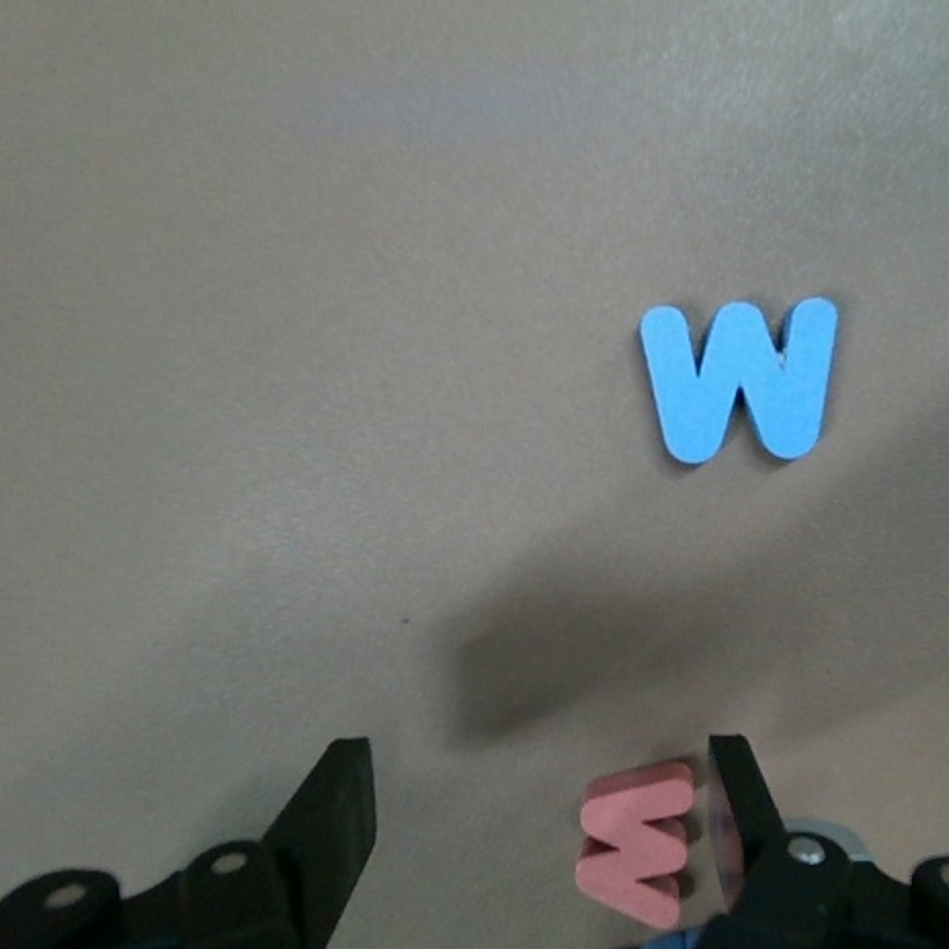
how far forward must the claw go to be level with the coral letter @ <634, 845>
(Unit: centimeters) 0.8 cm
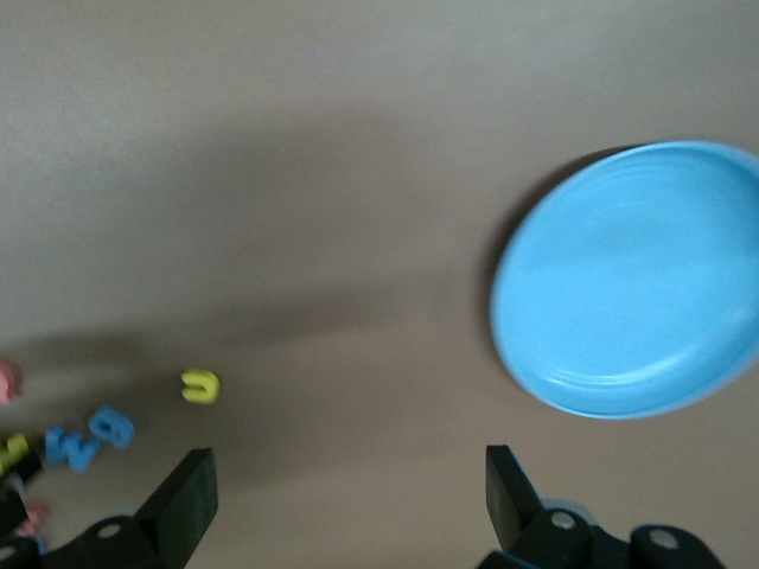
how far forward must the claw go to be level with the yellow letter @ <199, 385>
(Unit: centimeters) 18.7 cm
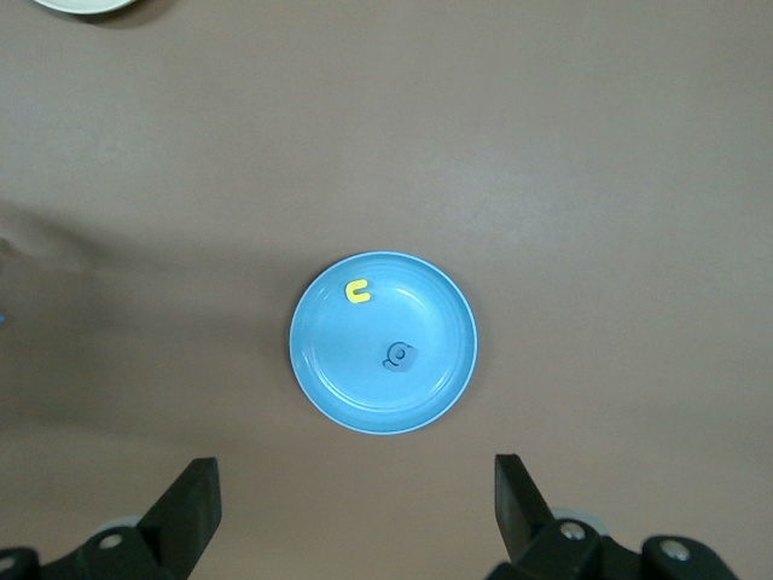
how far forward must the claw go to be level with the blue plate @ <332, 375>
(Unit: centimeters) 34.3 cm
